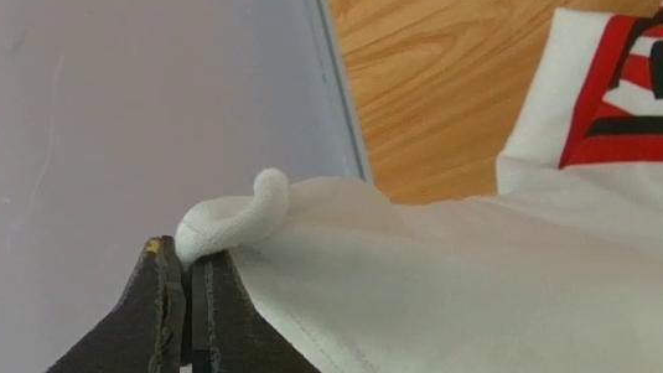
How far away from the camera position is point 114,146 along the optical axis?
0.45m

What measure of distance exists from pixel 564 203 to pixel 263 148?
0.25 meters

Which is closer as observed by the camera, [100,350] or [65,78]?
[100,350]

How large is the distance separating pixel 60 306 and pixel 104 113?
11.7cm

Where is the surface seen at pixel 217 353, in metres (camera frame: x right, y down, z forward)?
(-0.013, 0.019, 0.091)

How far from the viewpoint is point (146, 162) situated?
45.9 centimetres

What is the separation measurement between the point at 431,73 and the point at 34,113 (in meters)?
0.22

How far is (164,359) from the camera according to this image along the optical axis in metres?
0.09

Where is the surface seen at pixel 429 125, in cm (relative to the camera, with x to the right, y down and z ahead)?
(5.2, -3.4, 46.7)

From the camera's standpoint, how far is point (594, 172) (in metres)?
0.32

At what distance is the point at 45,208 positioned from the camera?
1.328 feet

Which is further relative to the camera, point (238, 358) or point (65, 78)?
point (65, 78)

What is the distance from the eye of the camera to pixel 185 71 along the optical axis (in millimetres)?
499

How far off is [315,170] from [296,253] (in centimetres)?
39.7

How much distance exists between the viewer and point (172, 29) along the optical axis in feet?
1.65

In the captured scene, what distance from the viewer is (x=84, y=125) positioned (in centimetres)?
43.7

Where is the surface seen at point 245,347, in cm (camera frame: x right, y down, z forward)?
(-1.0, 1.9, 9.3)

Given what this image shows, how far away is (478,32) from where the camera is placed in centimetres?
44.4

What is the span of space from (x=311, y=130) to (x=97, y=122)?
0.17 meters
